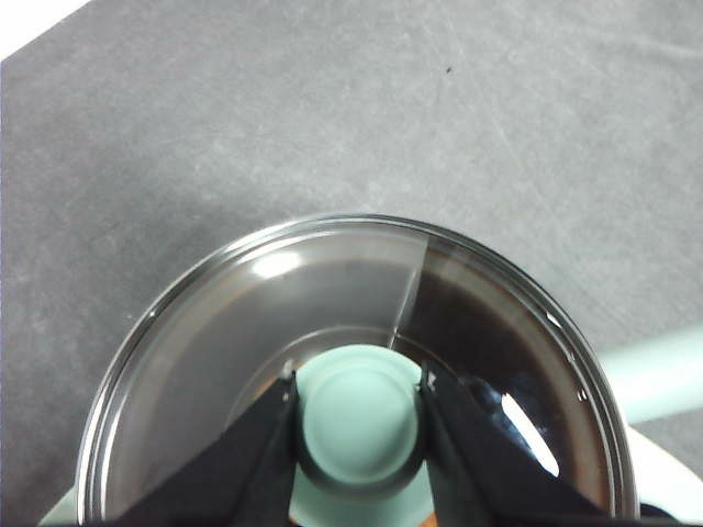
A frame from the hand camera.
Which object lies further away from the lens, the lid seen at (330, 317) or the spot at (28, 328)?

spot at (28, 328)

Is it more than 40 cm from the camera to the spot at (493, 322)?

No.

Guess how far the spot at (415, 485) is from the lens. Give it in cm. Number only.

11.3

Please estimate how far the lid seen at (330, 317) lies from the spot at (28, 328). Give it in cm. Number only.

22.6

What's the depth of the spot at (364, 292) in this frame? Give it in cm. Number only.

18.7

